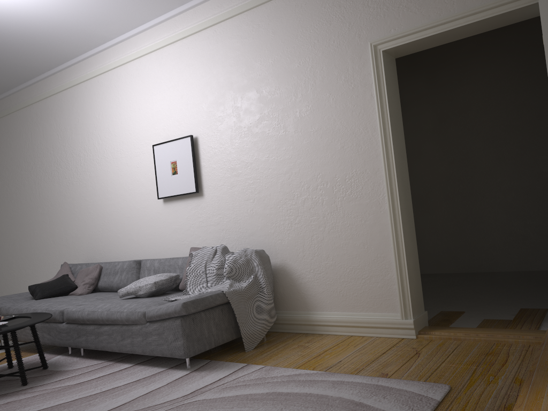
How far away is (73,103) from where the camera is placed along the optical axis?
231 inches

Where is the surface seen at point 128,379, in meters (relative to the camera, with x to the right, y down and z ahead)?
(-1.13, 1.19, 3.25)

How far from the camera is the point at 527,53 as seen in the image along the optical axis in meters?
6.06

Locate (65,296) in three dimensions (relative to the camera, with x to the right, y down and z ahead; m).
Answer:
(-2.32, 0.92, 4.83)

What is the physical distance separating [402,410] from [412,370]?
0.61 meters

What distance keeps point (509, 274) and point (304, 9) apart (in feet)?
13.7

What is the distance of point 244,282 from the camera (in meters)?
3.86

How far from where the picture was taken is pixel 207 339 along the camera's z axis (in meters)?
3.45

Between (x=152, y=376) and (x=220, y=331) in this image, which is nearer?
(x=152, y=376)

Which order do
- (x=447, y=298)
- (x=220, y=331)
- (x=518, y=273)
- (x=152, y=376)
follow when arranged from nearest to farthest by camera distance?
(x=152, y=376), (x=220, y=331), (x=447, y=298), (x=518, y=273)

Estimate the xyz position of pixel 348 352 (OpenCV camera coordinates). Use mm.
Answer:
(396, 1039, 3366)

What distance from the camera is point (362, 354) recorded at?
10.8 feet

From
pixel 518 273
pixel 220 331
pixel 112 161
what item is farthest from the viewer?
pixel 518 273

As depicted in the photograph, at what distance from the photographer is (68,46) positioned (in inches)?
211

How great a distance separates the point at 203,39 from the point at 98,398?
10.8ft

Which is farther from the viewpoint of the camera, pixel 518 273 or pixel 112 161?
pixel 518 273

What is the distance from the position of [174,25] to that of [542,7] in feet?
11.2

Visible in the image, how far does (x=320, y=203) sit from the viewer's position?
3948 mm

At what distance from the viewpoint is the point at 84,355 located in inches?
161

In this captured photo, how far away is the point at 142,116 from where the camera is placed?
5.15m

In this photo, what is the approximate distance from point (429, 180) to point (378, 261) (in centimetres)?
350

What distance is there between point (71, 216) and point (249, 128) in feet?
9.86
